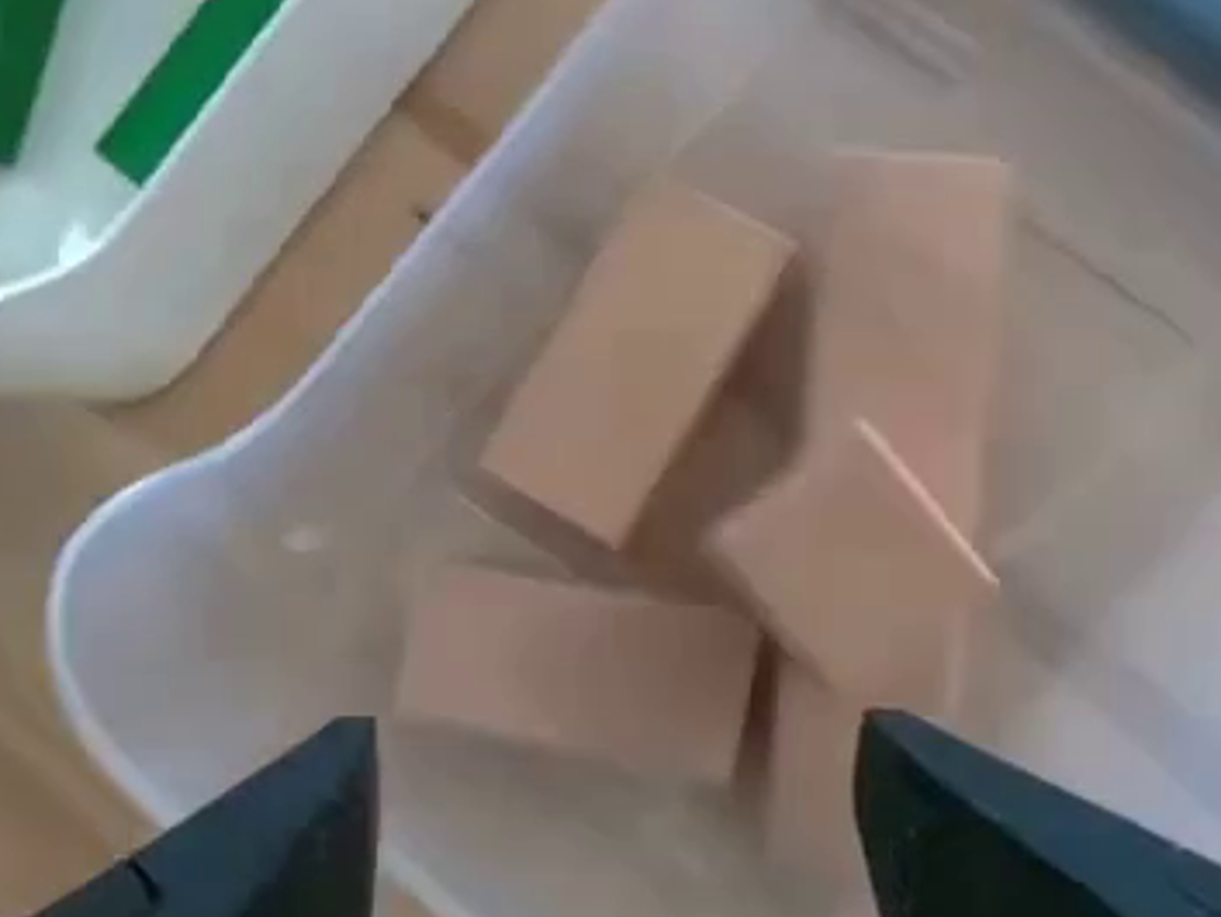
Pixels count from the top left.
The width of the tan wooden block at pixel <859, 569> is 2.9 cm.
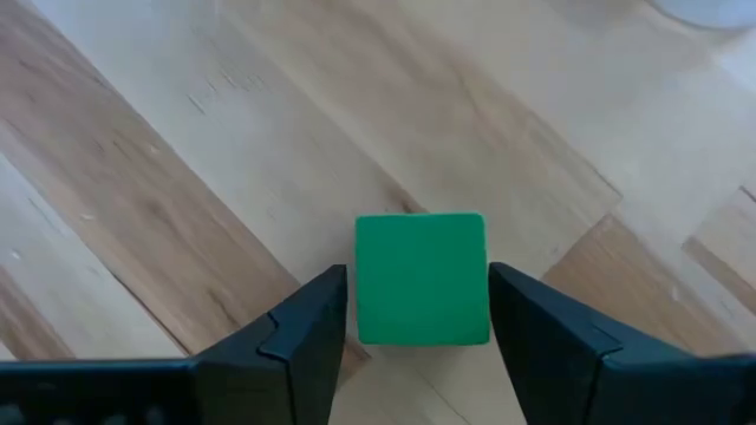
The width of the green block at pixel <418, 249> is 3.2 cm.
